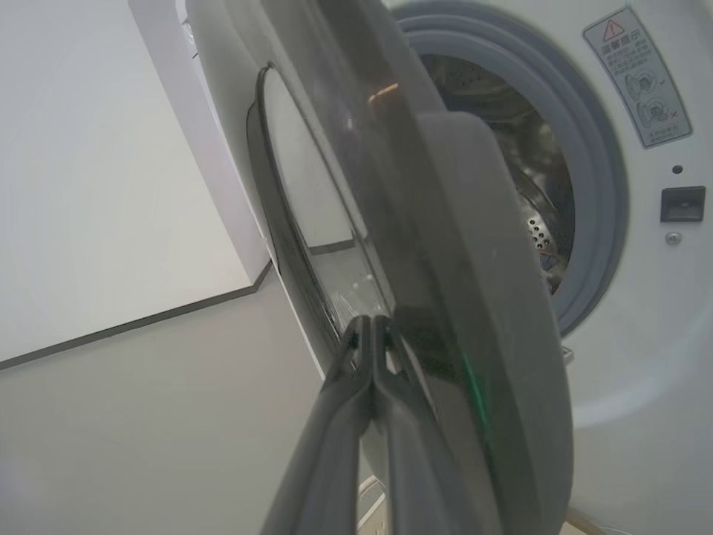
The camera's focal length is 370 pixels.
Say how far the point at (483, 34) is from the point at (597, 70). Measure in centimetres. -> 7.9
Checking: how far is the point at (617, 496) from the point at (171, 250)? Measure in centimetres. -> 165.8
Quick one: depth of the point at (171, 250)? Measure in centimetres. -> 157.9
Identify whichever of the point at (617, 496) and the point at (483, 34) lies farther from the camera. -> point at (617, 496)
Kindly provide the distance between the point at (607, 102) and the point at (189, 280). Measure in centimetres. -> 166.0
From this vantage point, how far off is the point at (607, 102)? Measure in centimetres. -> 23.5
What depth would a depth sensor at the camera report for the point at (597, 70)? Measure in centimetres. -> 23.2
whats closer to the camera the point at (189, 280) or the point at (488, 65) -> point at (488, 65)
